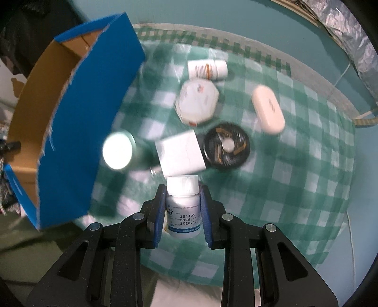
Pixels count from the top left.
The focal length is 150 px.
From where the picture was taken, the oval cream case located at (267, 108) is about 186 millimetres away.
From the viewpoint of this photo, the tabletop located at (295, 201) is 186 millimetres away.
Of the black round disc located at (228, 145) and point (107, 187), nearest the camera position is the black round disc located at (228, 145).
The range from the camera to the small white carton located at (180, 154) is 189 millimetres.
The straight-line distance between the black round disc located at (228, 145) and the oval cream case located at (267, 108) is 89 millimetres.
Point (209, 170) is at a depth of 209 millimetres.
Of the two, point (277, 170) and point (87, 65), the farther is point (277, 170).
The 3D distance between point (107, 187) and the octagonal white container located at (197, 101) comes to 203 millimetres.
